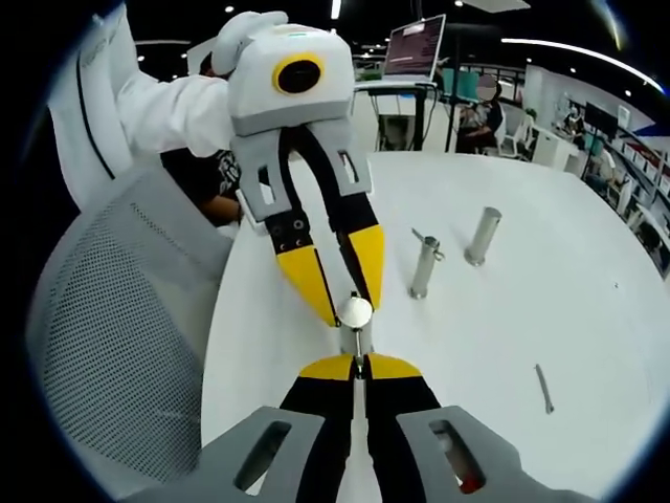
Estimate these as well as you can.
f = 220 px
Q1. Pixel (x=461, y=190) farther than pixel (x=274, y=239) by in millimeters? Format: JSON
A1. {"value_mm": 230}

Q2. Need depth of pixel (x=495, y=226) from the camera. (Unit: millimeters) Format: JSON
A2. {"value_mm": 185}

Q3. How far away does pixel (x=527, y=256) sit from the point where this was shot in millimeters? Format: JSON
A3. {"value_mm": 226}

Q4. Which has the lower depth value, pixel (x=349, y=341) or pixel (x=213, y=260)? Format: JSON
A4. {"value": "pixel (x=349, y=341)"}

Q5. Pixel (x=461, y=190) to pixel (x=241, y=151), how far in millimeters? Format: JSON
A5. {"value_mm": 352}

